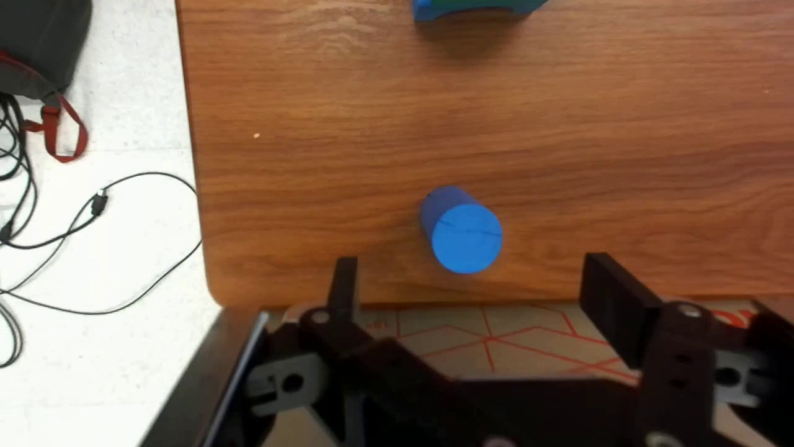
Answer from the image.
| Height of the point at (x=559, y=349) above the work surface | 1.9cm |
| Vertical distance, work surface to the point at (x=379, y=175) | 0.0cm |
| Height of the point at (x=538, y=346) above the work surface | 1.8cm |
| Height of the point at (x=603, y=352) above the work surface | 2.2cm |
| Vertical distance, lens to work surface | 24.0cm |
